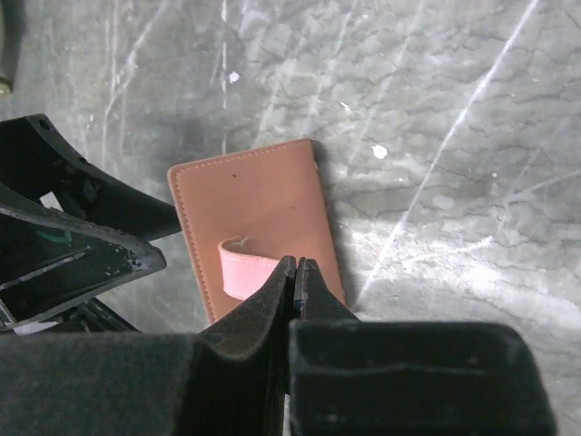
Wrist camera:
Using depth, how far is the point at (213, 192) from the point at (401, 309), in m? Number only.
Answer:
0.114
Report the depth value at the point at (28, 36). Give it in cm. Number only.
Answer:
44.1
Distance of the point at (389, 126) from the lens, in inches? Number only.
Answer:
7.4
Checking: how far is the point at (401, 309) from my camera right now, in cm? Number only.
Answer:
20.6
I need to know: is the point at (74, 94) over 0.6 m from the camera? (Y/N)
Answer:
N.
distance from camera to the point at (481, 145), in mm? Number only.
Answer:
162
